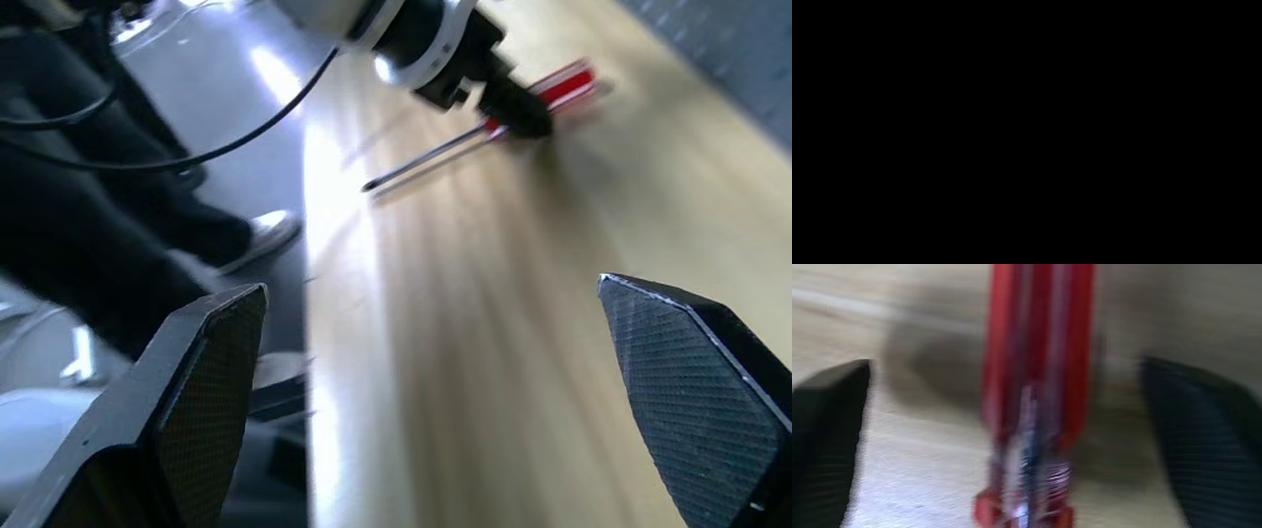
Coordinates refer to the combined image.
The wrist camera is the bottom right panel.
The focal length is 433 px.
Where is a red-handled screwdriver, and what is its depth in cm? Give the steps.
Position in the image: (1042, 321)
Opposite edges: (984, 366), (1087, 374)
Span in the image = sqrt((1087 - 984)^2 + (374 - 366)^2) = 103 px
Real span: about 2.3 cm
Depth = focal length * real span / span in the image = 433 * 2.3 / 103 = 9.7 cm
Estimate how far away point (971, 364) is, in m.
0.11
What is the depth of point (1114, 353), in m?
0.10
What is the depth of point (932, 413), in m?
0.11
